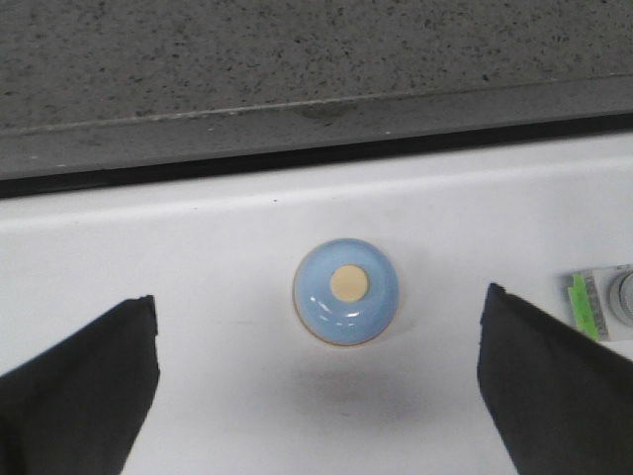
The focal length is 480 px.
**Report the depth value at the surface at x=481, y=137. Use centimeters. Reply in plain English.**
It's 32.1 cm away.

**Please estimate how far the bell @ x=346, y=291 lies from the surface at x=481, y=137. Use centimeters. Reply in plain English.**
Estimated: 14.6 cm.

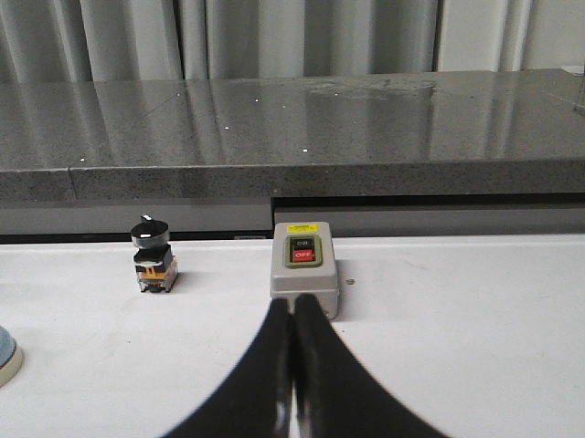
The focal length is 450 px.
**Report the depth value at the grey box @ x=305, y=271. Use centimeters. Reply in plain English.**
It's 38.4 cm away.

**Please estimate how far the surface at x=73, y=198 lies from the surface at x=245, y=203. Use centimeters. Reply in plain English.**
Estimated: 19.4 cm.

